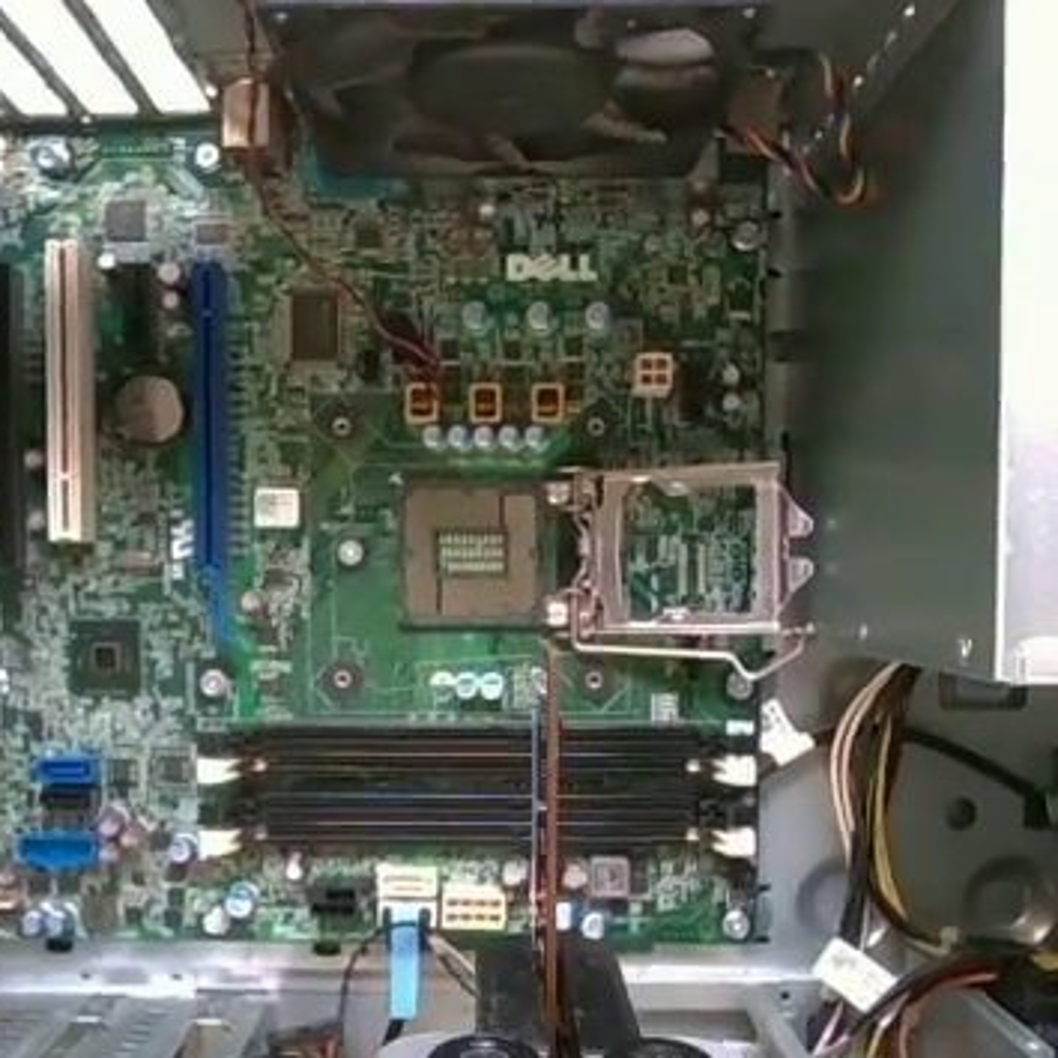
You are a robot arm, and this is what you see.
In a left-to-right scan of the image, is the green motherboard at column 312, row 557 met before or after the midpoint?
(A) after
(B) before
B
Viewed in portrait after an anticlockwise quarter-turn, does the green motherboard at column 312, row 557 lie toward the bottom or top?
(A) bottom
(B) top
A
